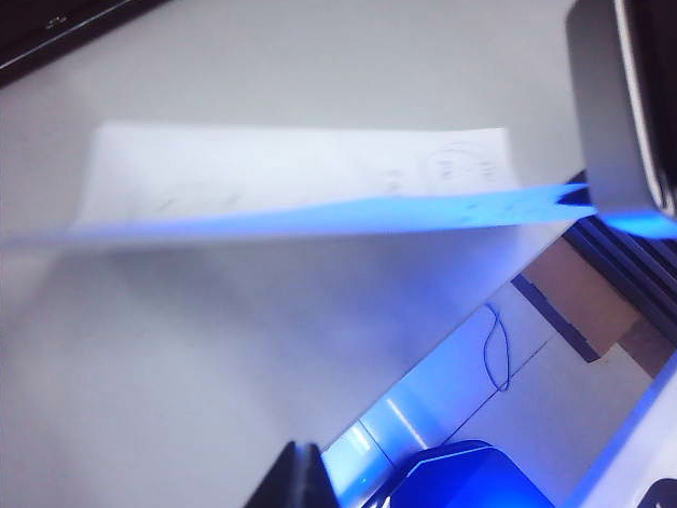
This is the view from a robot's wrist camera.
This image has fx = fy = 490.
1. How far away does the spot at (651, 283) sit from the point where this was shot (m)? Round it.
1.02 m
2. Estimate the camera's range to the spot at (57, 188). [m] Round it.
0.31 m
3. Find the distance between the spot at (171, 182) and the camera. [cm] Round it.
32 cm
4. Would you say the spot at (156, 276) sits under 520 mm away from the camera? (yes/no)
yes
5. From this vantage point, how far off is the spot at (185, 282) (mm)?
291 mm
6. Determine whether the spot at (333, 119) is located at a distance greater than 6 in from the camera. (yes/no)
yes
